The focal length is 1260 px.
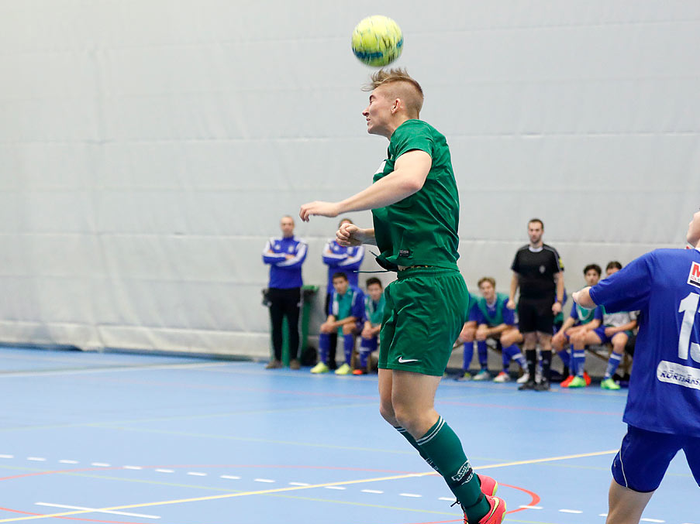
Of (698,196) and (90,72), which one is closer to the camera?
(698,196)

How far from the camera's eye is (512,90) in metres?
17.7

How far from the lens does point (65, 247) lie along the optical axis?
2185cm

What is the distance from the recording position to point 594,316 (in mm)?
16811

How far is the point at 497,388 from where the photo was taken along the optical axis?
16510mm

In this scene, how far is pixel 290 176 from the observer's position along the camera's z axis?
64.2 ft

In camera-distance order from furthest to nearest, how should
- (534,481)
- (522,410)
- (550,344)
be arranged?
(550,344) → (522,410) → (534,481)

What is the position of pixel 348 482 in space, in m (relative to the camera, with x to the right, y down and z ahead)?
(-0.01, 1.56, 8.91)

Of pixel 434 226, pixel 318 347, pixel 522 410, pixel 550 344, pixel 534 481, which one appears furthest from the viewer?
pixel 318 347

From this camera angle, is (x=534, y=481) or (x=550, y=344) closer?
(x=534, y=481)

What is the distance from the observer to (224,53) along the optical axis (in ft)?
66.0

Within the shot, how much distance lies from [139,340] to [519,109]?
7.74 meters

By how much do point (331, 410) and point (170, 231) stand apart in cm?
793

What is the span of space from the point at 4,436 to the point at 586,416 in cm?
597

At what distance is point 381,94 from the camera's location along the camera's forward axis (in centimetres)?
568

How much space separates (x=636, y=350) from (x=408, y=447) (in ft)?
20.9

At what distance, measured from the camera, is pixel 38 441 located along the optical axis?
1091cm

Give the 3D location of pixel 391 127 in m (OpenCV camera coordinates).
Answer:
(0.19, -0.61, 5.68)

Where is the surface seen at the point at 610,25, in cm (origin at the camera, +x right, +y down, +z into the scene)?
(353, -322, 1703)

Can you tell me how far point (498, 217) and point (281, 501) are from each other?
34.1 feet

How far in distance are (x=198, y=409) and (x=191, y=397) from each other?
1.23 m

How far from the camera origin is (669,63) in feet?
54.6

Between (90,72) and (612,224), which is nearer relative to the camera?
(612,224)
